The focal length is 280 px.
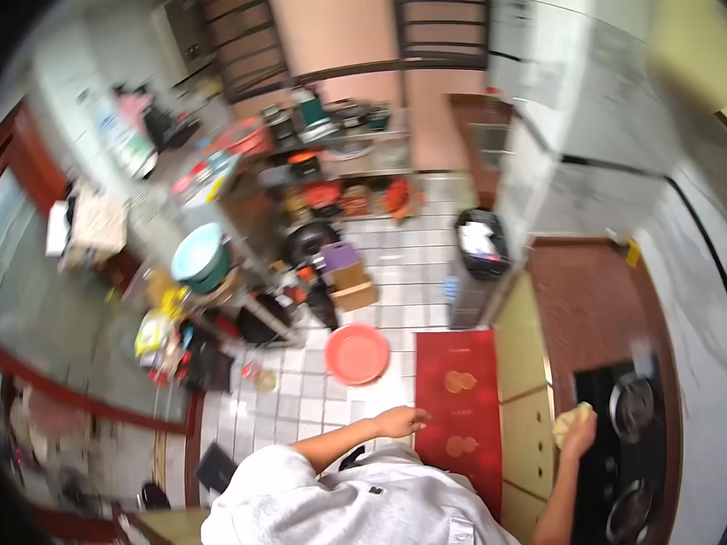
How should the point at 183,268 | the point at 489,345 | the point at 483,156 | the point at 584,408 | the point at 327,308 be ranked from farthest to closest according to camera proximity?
the point at 327,308 → the point at 489,345 → the point at 483,156 → the point at 183,268 → the point at 584,408

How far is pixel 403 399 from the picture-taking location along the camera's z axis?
1475 millimetres

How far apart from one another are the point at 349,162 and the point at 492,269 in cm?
116.8

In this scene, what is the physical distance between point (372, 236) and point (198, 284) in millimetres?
1165

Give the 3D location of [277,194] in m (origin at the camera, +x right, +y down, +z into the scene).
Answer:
(-0.596, -0.533, 1.818)

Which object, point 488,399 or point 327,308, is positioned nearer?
point 488,399

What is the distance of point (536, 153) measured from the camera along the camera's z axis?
61.7cm

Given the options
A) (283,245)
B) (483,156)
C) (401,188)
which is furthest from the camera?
(283,245)

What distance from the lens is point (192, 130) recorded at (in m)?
1.212

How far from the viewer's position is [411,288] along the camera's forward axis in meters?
1.761

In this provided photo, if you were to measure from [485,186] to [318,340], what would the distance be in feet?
4.069

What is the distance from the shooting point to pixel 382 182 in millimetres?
1760

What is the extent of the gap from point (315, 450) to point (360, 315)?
123.0 cm

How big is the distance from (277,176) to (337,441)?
168.8cm

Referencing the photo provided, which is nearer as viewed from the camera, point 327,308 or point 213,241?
point 213,241

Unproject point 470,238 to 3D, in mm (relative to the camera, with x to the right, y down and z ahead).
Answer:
(427, -138, 1062)

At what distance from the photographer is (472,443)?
1.135 meters

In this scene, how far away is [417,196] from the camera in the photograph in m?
1.776

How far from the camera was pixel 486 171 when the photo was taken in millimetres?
1211

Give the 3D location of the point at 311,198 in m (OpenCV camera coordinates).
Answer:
(-0.363, -0.513, 1.873)

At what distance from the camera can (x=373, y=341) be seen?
1412mm

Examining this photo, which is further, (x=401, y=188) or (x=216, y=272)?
(x=401, y=188)

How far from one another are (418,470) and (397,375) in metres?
1.121
